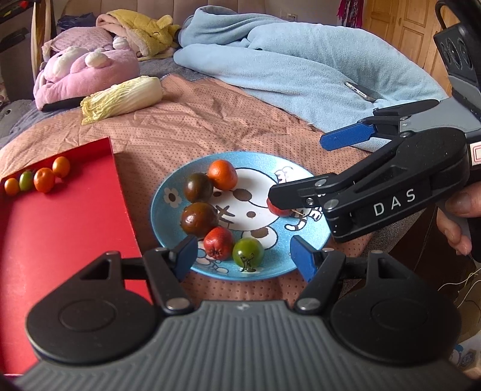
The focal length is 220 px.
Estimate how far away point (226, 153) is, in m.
0.319
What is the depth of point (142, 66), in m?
0.864
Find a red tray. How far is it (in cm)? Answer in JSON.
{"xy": [60, 229], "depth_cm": 20.4}
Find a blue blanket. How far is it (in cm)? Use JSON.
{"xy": [301, 66], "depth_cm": 44.2}
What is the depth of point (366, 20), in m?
1.619
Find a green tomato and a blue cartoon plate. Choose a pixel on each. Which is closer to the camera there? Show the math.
Green tomato: pixel (248, 252), depth ≈ 19.1 cm
Blue cartoon plate: pixel (168, 223), depth ≈ 23.2 cm
Depths: 19.1 < 23.2
Answer: green tomato
